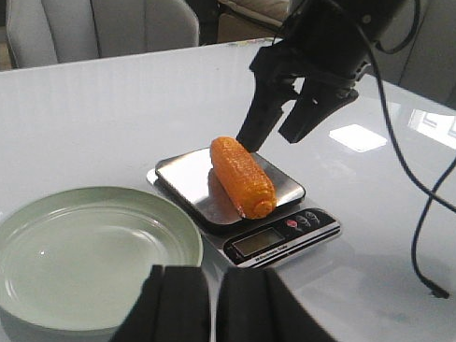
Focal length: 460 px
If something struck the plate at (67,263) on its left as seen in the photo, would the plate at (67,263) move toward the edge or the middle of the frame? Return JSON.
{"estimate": "the middle"}
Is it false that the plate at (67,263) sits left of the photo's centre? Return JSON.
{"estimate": "no"}
